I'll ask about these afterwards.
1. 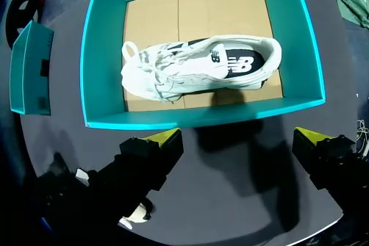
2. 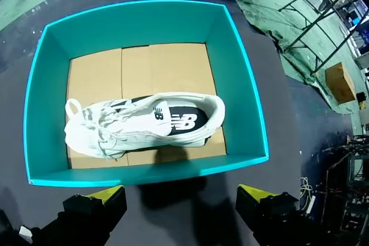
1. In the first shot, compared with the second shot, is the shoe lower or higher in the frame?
Higher.
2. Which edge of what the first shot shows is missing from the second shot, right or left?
Left.
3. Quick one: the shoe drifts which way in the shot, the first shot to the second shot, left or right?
Left.
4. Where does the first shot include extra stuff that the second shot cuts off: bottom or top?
Bottom.
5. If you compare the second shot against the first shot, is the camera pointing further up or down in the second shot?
Up.
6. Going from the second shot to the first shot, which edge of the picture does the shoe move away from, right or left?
Left.
